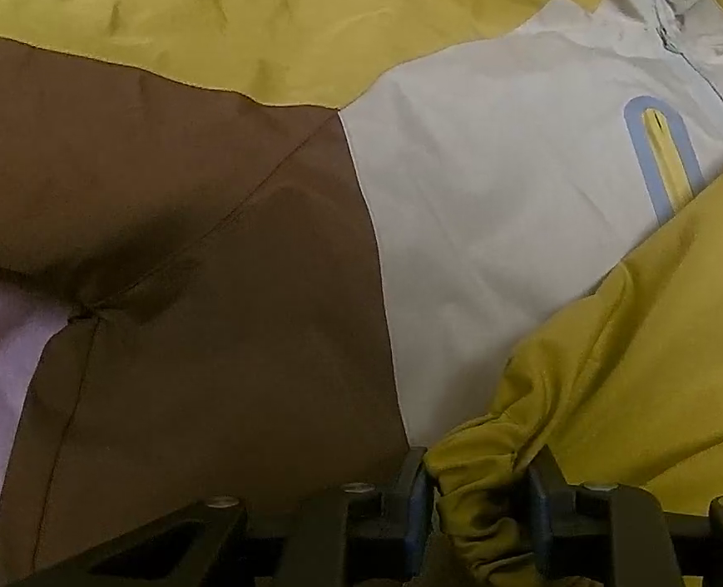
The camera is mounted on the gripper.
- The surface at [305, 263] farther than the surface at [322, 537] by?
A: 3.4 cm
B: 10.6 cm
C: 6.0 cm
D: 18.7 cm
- B
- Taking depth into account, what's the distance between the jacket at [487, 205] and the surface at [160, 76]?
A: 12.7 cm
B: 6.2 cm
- A
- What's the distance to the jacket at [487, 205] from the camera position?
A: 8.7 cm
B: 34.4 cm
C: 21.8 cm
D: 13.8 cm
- C
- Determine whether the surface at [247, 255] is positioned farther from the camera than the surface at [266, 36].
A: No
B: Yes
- A
